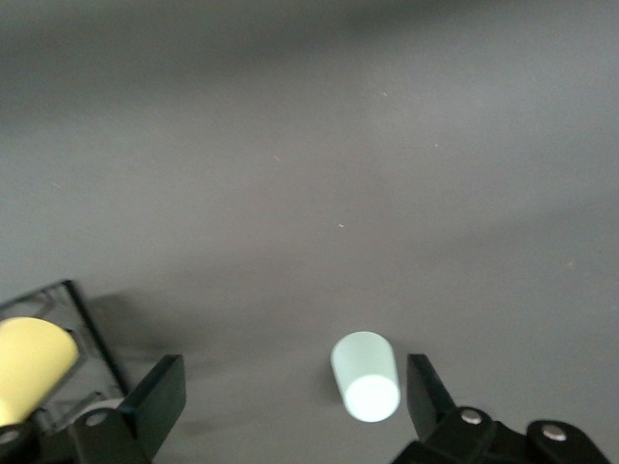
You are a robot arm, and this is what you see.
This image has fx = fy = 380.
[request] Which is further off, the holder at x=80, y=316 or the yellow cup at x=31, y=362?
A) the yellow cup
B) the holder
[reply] B) the holder
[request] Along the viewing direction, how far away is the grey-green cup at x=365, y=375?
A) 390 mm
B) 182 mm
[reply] A) 390 mm
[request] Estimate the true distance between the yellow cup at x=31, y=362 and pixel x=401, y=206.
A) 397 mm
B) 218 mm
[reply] A) 397 mm
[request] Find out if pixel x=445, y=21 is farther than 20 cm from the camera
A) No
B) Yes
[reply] B) Yes
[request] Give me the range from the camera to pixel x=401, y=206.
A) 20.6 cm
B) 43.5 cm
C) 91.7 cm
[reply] B) 43.5 cm
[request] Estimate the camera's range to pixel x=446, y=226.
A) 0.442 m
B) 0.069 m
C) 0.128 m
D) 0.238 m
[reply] A) 0.442 m
